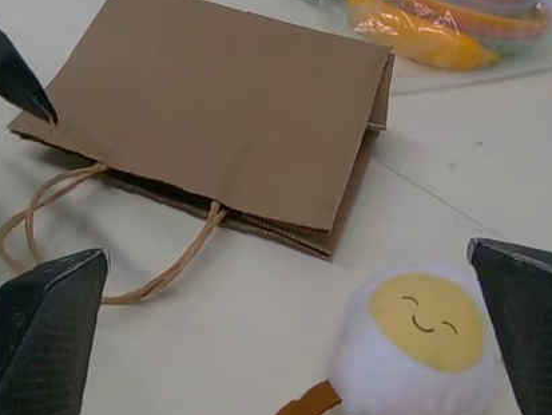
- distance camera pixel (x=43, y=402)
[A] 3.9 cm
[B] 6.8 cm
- [B]
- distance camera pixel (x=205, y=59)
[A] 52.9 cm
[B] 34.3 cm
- [B]
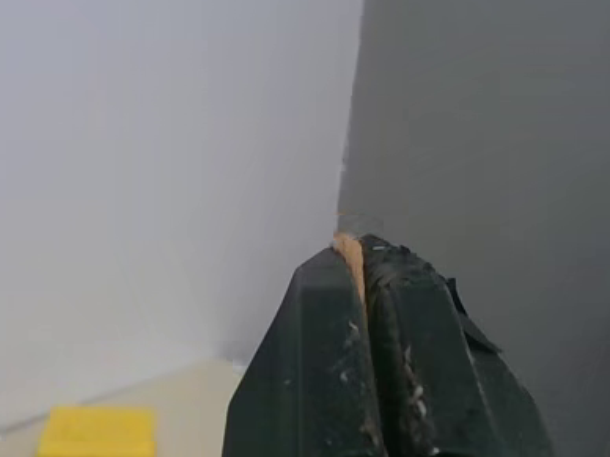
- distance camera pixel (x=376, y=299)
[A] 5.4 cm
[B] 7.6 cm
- [B]
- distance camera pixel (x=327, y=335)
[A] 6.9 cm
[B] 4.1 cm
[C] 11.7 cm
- [A]
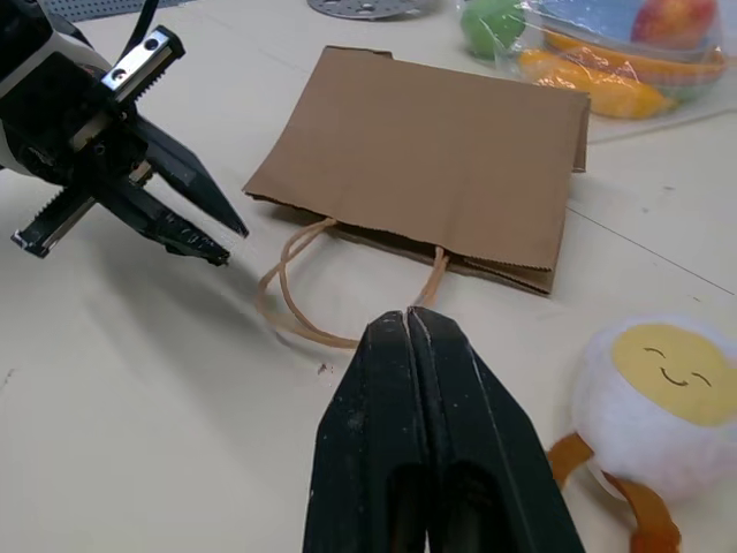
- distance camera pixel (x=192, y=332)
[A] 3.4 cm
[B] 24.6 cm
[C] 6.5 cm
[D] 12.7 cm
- [B]
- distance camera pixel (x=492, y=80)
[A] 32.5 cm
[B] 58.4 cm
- [A]
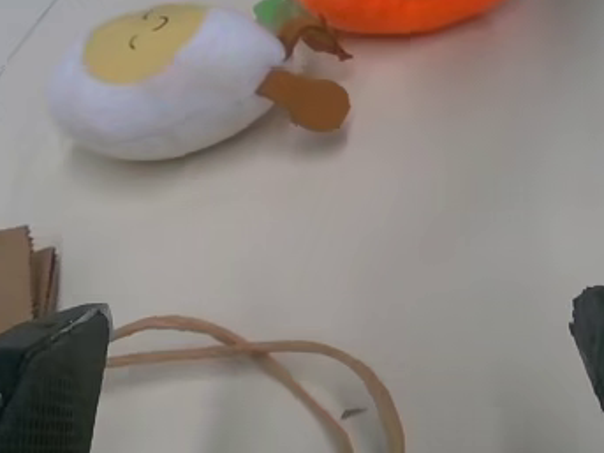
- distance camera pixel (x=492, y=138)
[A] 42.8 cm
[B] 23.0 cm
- [B]
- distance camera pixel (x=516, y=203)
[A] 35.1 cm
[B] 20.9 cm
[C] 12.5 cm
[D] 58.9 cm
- [B]
